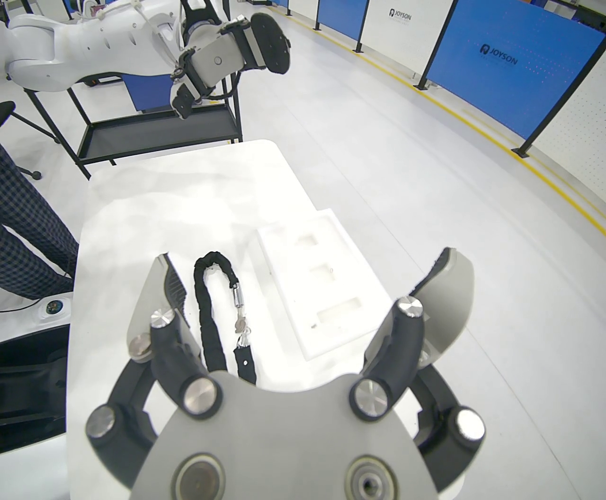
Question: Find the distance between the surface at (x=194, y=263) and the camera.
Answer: about 519 millimeters

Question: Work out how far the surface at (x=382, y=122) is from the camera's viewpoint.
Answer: about 2097 millimeters

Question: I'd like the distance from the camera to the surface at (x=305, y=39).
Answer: about 3447 millimeters

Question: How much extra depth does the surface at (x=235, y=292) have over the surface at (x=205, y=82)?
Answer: about 217 millimeters

